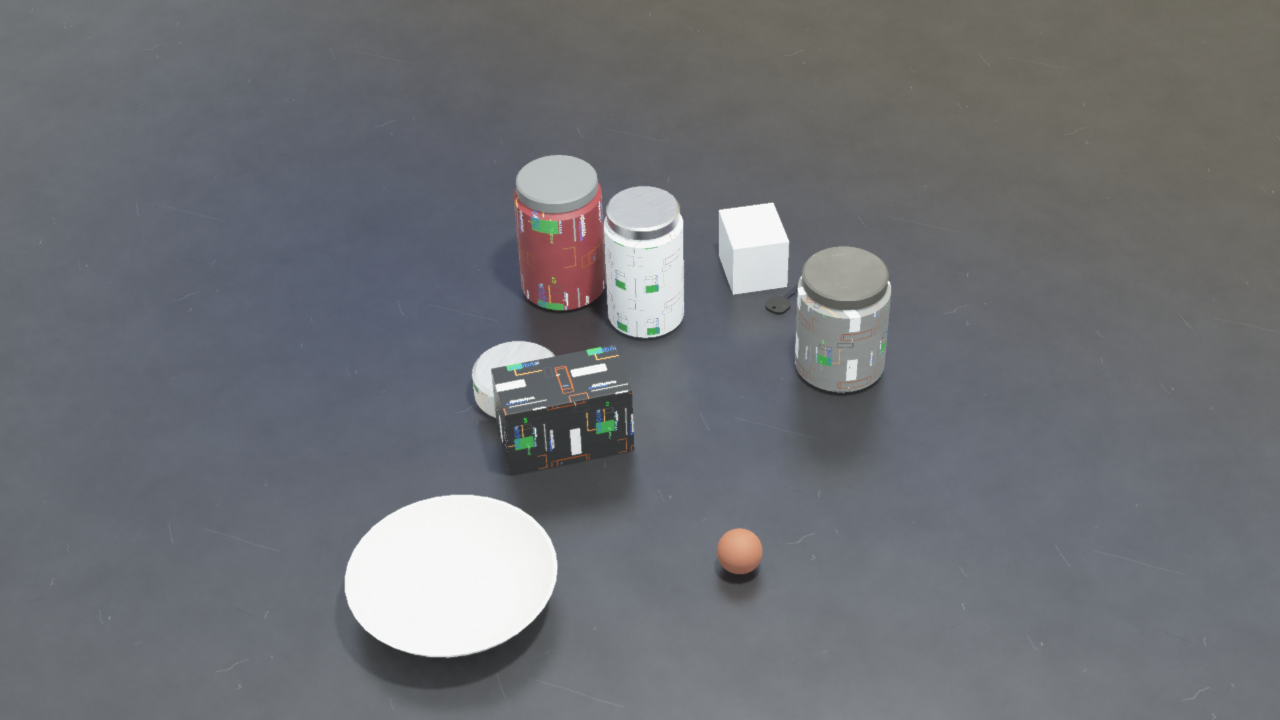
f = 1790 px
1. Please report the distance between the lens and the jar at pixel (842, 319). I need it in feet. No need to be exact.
5 feet.
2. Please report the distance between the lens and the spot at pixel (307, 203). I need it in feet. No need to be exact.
7 feet.
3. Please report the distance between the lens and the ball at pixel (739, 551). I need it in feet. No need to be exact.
5 feet.
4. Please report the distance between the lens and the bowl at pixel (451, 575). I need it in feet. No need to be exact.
5 feet.
